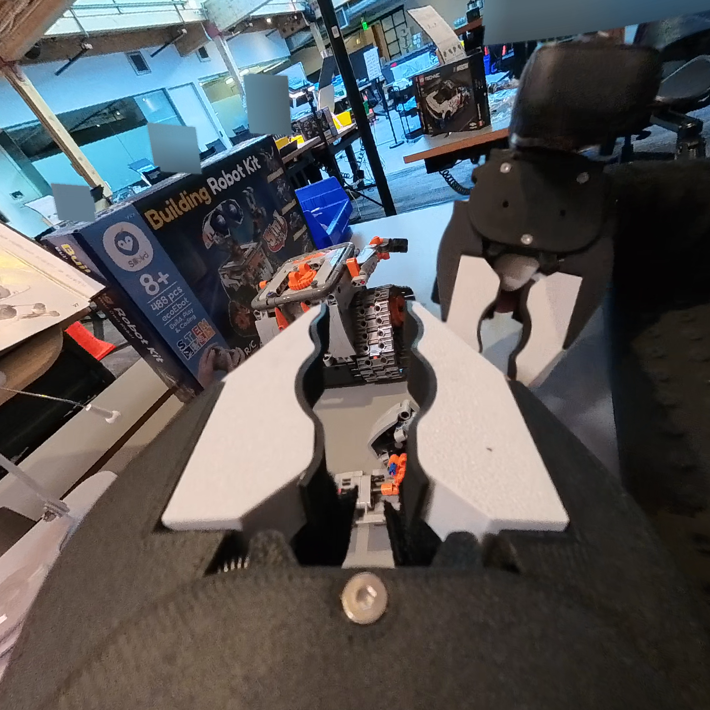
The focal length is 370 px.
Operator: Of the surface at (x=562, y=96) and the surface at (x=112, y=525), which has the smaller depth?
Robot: surface at (x=112, y=525)
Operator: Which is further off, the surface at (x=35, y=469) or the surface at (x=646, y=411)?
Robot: surface at (x=35, y=469)
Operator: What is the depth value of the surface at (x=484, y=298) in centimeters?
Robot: 20.7
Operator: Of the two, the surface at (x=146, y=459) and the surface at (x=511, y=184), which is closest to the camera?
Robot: surface at (x=146, y=459)
